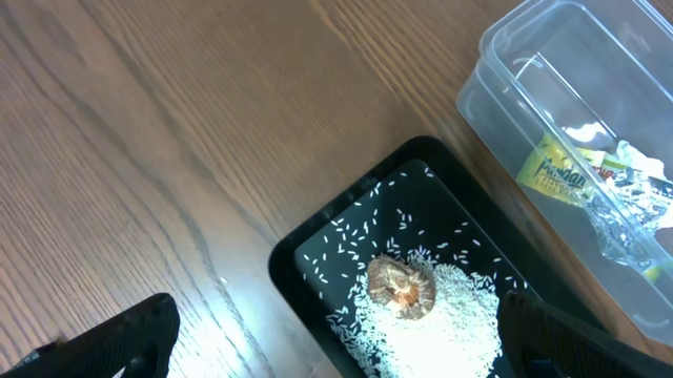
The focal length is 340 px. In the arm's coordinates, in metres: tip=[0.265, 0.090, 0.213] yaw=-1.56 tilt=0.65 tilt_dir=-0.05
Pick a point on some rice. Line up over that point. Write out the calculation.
Rice: pixel (452, 314)
Where the gripper would land: (326, 271)
Error right in the picture ≈ 0.115 m
Error up in the picture ≈ -0.036 m
Picture right, in the arm's axes = (cos(yaw), sin(yaw)) = (cos(-1.56), sin(-1.56)) = (0.011, -1.000)
Picture up, in the arm's axes = (-sin(yaw), cos(yaw)) = (1.000, 0.011)
Move = error right · picture right + error up · picture up = 0.115 · (0.011, -1.000) + (-0.036) · (1.000, 0.011) = (-0.035, -0.115) m
Goal = tip + move = (0.265, 0.090) + (-0.035, -0.115) = (0.230, -0.025) m
Length of the move = √((-0.035)² + (-0.115)²) = 0.120 m
Lined up to begin with (within 0.02 m)? 0.120 ≥ 0.02, so no
